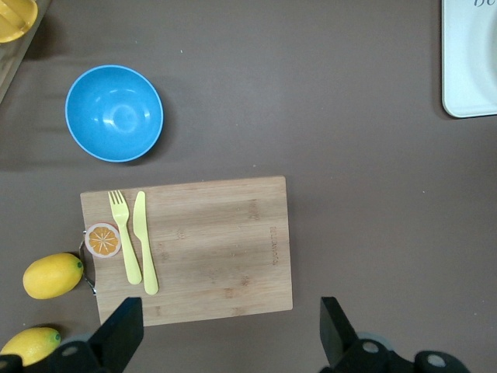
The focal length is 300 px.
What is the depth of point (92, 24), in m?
0.452
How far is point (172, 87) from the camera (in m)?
0.474
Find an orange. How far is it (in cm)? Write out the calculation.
Position in the image: (102, 238)
Endpoints: (102, 222), (102, 257)
Span in the image = 257 - 222 = 35 px
True span ≈ 5.8 cm
Depth = focal length × true span / span in the image = 300 × 5.8 / 35 = 49.7 cm
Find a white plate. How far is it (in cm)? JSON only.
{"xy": [468, 19], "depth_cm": 49.8}
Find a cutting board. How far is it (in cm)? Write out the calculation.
Position in the image: (220, 242)
Endpoints: (94, 260), (288, 244)
Span in the image = √((288 - 94)² + (260 - 244)²) = 195 px
True span ≈ 32.1 cm
Depth = focal length × true span / span in the image = 300 × 32.1 / 195 = 49.4 cm
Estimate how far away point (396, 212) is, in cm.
53.6
